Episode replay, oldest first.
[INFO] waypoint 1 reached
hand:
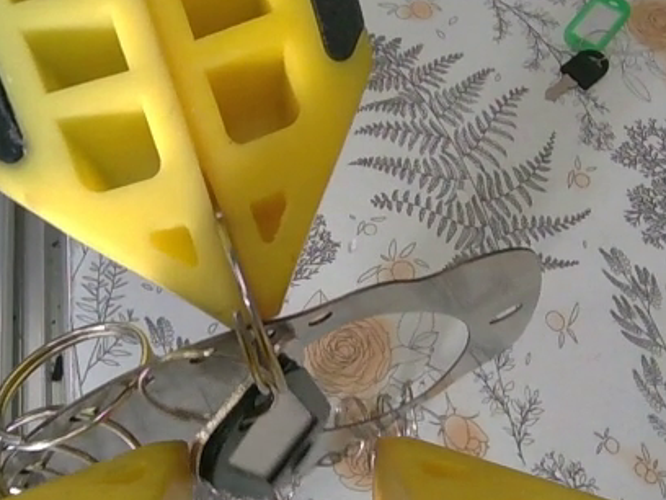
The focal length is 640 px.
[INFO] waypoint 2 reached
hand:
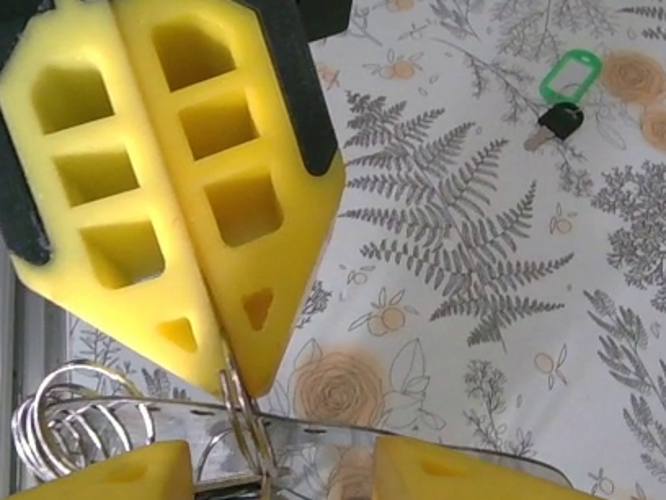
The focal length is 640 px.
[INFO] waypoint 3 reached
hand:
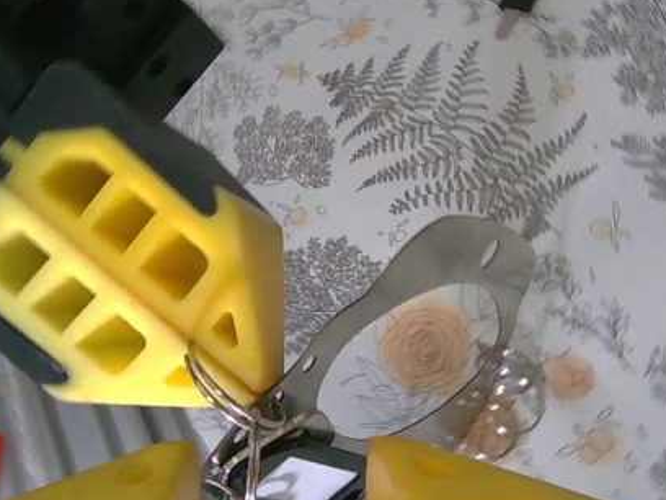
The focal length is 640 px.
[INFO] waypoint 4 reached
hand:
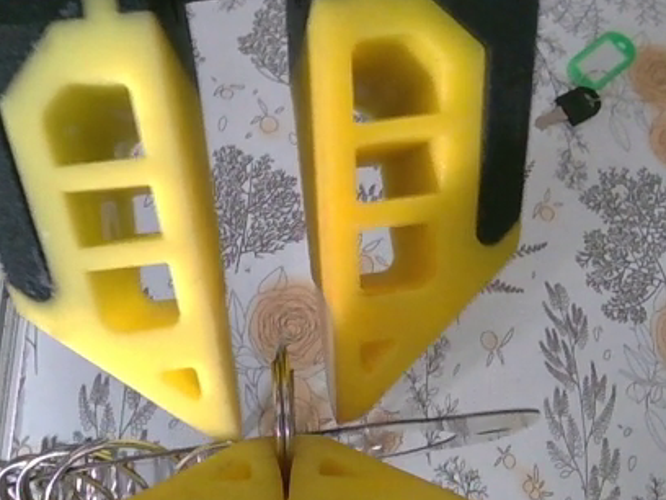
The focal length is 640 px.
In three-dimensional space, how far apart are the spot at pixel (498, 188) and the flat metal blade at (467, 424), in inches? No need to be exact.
9 in
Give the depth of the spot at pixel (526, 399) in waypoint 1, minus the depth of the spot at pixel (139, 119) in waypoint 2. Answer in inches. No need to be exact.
7 in
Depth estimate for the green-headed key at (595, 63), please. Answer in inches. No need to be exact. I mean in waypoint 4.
14 in
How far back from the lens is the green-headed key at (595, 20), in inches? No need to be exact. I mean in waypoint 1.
14 in
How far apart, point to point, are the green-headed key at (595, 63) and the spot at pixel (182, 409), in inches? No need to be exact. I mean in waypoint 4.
13 in
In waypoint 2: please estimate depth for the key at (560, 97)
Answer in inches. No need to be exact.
14 in
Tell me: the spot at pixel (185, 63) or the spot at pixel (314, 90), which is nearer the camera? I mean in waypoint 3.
the spot at pixel (185, 63)
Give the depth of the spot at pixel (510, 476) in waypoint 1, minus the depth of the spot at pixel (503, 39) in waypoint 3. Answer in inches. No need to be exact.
-10 in
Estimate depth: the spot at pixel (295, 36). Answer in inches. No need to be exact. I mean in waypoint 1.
3 in
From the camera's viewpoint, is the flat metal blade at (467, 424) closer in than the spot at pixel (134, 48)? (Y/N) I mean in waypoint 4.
N
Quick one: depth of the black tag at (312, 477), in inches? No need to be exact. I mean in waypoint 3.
5 in
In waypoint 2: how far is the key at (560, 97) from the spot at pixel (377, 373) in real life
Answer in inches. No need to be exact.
8 in
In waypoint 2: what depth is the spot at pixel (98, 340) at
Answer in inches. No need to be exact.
11 in
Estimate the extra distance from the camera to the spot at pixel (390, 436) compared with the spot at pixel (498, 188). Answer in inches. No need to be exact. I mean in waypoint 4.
8 in
